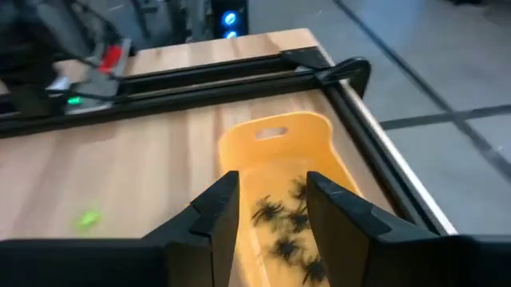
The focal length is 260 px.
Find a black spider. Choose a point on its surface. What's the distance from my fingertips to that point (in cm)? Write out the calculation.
Where the fingertips would meet: at (279, 185), depth ≈ 10.9 cm
Black spider: at (288, 248), depth ≈ 21.4 cm
Ahead = object depth − fingertip depth = 21.4 − 10.9 = 10.5 cm
Right of the fingertips ≈ 1.8 cm
Down from the fingertips ≈ 7.0 cm
Distance = √(ahead² + right² + down²) = √(10.5² + 1.8² + 7.0²) = 12.7 cm
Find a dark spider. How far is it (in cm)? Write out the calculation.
Position in the image: (270, 210)
Edges: (256, 212), (281, 204)
Size in pixels = √((281 − 256)² + (212 − 204)²) = 26 px
Real size ≈ 2.4 cm
Depth = focal length × real size ÷ size in pixels = 260 × 2.4 ÷ 26 = 24.0 cm
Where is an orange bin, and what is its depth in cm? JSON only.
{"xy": [274, 159], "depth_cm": 26.7}
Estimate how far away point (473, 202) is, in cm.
111.9
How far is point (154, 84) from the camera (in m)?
0.365
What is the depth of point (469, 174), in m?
1.217
